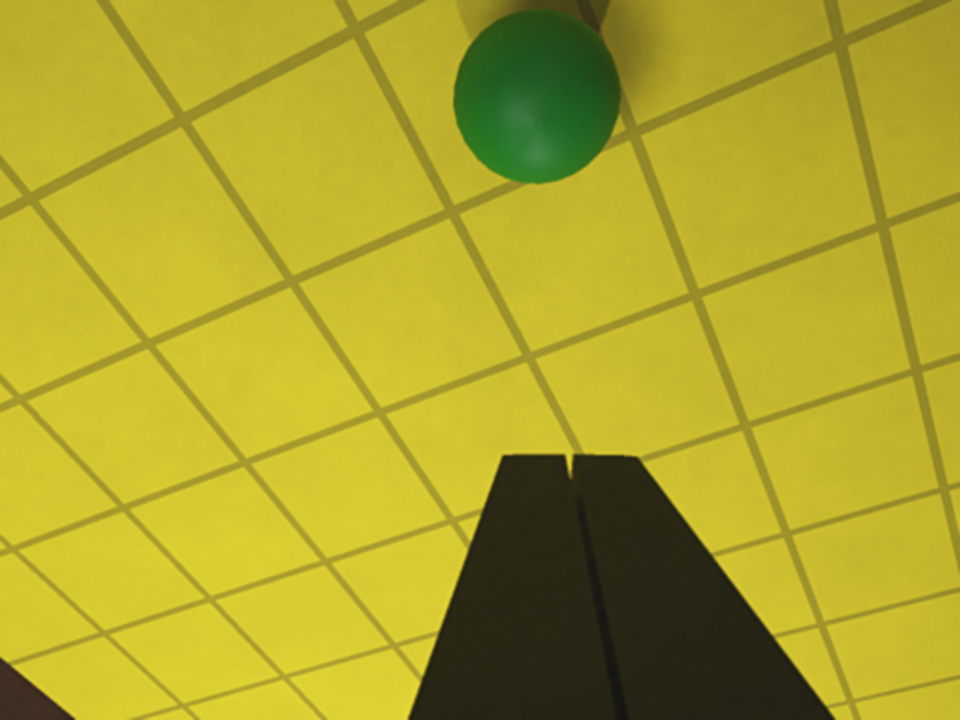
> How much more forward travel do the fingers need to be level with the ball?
11.8cm
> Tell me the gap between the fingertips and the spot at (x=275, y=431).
22.3cm
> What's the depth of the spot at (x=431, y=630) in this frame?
36.5cm
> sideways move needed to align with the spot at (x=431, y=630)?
3.4cm to the left
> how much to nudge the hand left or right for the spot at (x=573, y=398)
2.1cm to the right
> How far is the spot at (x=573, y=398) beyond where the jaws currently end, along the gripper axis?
16.2cm
